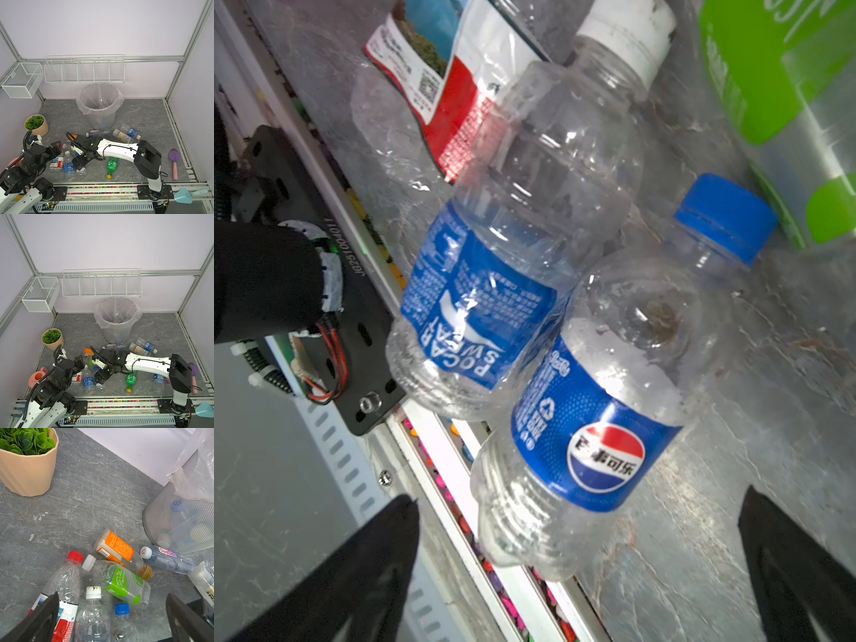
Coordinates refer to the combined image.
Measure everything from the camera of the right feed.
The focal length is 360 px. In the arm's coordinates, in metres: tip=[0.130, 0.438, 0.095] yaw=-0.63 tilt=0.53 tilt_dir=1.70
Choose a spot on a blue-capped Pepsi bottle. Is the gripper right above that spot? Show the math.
Blue-capped Pepsi bottle: at (594, 433)
Going straight down, the gripper lands at: (607, 459)
Error right in the picture ≈ -0.004 m
Error up in the picture ≈ 0.008 m
Picture right, in the arm's axes = (cos(yaw), sin(yaw)) = (cos(-0.63), sin(-0.63)) = (0.808, -0.589)
Picture up, in the arm's axes = (-sin(yaw), cos(yaw)) = (0.589, 0.808)
Move = error right × picture right + error up × picture up = -0.004 × (0.808, -0.589) + 0.008 × (0.589, 0.808) = (0.001, 0.009) m
Goal = tip + move = (0.130, 0.438) + (0.001, 0.009) = (0.131, 0.447) m
Length of the move = √(0.001² + 0.009²) = 0.009 m
Lined up (within 0.02 m)? 0.009 < 0.02, so yes
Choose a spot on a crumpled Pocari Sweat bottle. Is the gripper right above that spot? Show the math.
Crumpled Pocari Sweat bottle: at (483, 310)
Going straight down, the gripper lands at: (607, 459)
Error right in the picture ≈ -0.046 m
Error up in the picture ≈ 0.046 m
Picture right, in the arm's axes = (cos(yaw), sin(yaw)) = (cos(-0.63), sin(-0.63)) = (0.808, -0.589)
Picture up, in the arm's axes = (-sin(yaw), cos(yaw)) = (0.589, 0.808)
Move = error right × picture right + error up × picture up = -0.046 × (0.808, -0.589) + 0.046 × (0.589, 0.808) = (-0.010, 0.064) m
Goal = tip + move = (0.130, 0.438) + (-0.010, 0.064) = (0.120, 0.502) m
Length of the move = √((-0.010)² + 0.064²) = 0.065 m
Lined up (within 0.02 m)? 0.065 ≥ 0.02, so no
